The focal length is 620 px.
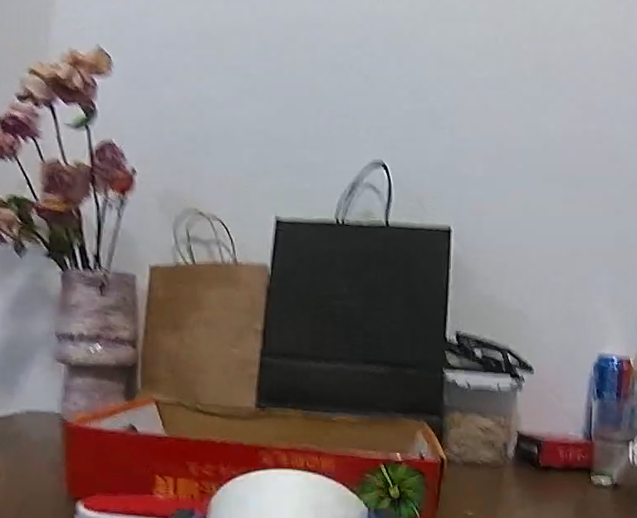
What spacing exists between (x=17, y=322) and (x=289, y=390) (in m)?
0.558

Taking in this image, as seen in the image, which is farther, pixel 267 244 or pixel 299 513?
pixel 267 244

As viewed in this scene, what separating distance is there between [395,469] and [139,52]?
3.002 ft

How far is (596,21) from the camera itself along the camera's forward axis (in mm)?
974

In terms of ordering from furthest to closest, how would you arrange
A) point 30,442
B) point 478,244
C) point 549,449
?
point 478,244, point 549,449, point 30,442

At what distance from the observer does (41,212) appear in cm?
84.1

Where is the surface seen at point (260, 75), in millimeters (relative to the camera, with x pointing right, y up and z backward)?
(-96, 322, -1040)

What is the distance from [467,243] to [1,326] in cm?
84.6

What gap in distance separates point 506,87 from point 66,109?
78.4cm

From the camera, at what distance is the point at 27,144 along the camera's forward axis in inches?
42.52

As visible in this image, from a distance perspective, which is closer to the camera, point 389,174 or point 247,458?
point 247,458

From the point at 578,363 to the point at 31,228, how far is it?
88.8 cm

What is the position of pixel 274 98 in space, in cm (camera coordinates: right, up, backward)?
(-7.2, 27.6, -103.0)

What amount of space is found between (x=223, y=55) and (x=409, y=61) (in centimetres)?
32.0

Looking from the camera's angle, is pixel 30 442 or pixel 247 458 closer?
pixel 247 458

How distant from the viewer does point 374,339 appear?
2.767ft

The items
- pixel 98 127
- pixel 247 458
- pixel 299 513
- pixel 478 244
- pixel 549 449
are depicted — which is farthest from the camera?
pixel 98 127

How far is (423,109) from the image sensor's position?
99.3 centimetres

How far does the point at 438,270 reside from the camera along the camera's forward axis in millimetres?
844

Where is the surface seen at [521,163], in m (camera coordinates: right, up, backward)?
(0.327, 0.163, -0.960)

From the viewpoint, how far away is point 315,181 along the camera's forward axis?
1.000m

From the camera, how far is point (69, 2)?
112.6 centimetres

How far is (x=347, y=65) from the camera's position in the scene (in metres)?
1.020
